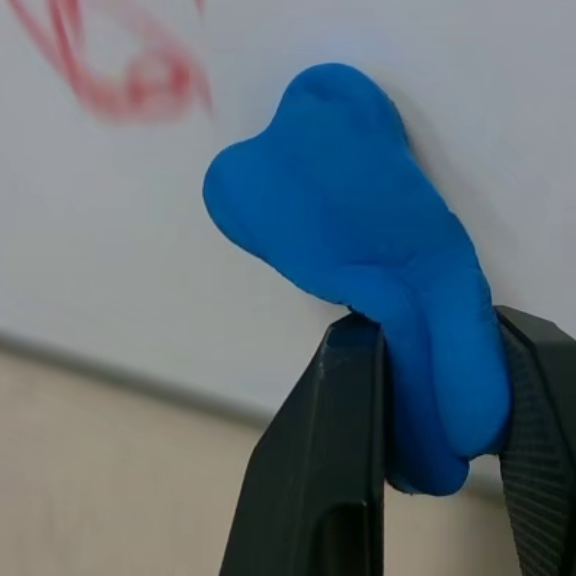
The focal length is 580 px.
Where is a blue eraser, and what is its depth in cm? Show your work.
Pixel: (325, 195)
Edges: (273, 118), (495, 444)
Apparent size = sqrt((495 - 273)**2 + (444 - 118)**2) = 394 px
True size ~ 6.6 cm
Depth = focal length * true size / apparent size = 580 * 6.6 / 394 = 9.7 cm
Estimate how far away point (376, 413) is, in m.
0.066
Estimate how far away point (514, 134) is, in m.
0.110
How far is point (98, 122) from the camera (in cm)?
13.0
